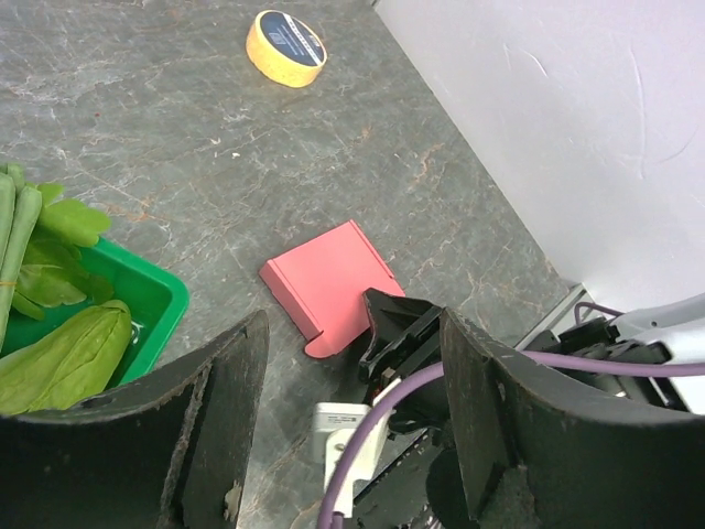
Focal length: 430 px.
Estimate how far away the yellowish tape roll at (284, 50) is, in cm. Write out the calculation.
Real size ≈ 10.2 cm
Opposite edges: (249, 31), (322, 68)
Size in pixels = √((322 - 249)² + (68 - 31)²) = 82 px
Depth = focal length · real size / size in pixels = 430 · 10.2 / 82 = 53.5 cm
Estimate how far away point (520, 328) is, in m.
0.617
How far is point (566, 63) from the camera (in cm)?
70.7
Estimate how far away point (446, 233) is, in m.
0.629
